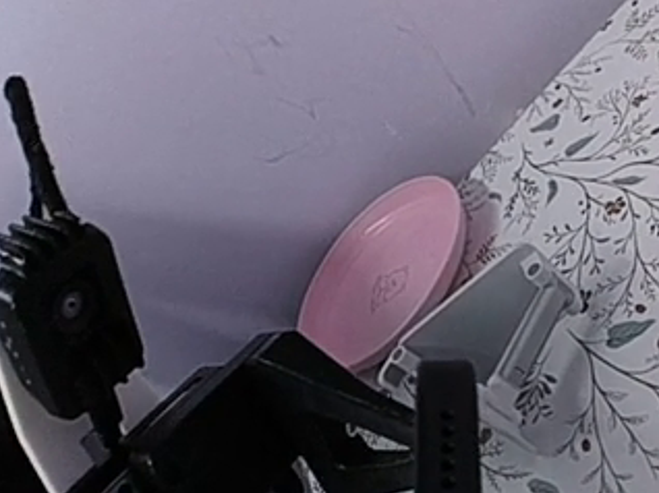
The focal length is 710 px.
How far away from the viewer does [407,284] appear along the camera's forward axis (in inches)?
23.22

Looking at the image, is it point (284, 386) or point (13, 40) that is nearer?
point (284, 386)

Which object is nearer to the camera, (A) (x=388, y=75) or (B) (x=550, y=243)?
(B) (x=550, y=243)

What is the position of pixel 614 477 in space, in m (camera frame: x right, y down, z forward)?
(0.145, 0.118, 0.326)

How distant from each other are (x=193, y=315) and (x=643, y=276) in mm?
461

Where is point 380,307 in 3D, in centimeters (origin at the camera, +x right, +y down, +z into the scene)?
(4.4, 5.3, 60.5)

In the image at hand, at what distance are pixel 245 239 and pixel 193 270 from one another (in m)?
0.060

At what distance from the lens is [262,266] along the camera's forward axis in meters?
0.710

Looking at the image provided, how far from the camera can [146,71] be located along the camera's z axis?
2.034 feet

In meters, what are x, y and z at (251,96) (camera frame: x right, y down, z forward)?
(-0.074, -0.139, 0.648)

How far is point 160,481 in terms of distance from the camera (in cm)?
20.7

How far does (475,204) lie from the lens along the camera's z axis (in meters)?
0.591

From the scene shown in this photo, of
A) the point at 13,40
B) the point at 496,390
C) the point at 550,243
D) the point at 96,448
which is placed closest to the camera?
the point at 96,448

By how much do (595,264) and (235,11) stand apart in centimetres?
38.8

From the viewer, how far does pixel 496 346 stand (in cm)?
41.9

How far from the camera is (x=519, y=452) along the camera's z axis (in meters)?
0.391

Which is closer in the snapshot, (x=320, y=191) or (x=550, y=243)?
(x=550, y=243)

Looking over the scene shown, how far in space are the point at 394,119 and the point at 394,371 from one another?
32.0cm

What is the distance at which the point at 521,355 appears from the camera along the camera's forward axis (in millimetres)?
385

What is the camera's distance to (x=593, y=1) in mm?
671

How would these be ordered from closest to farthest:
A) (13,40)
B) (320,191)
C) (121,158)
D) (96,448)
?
(96,448)
(13,40)
(121,158)
(320,191)

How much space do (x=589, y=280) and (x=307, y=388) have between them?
0.271 metres

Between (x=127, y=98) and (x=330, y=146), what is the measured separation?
0.199 metres
